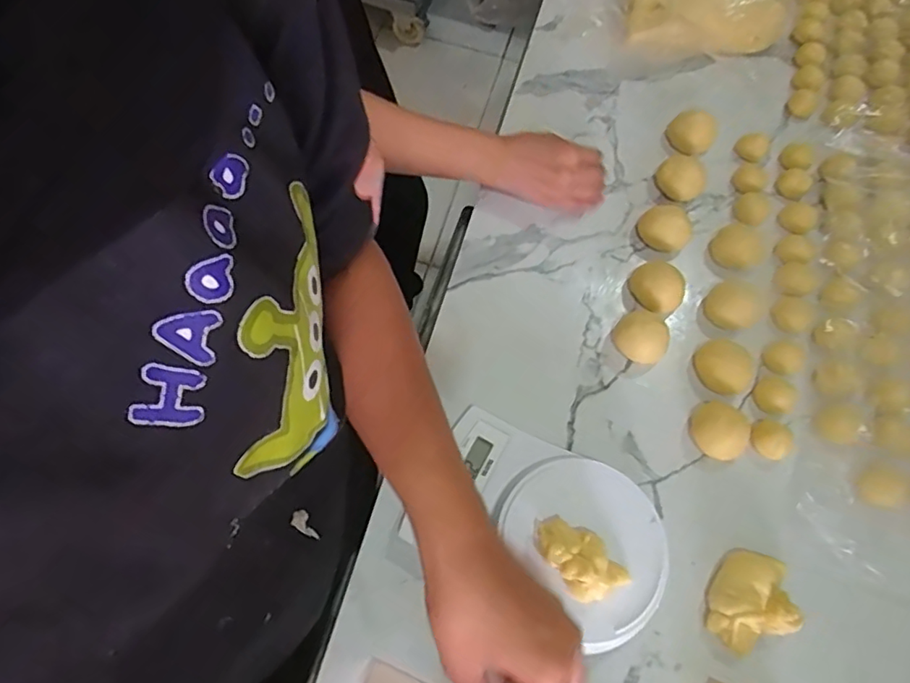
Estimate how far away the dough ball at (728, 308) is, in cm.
52.7
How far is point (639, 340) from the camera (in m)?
0.496
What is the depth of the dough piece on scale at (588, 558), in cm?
40.6
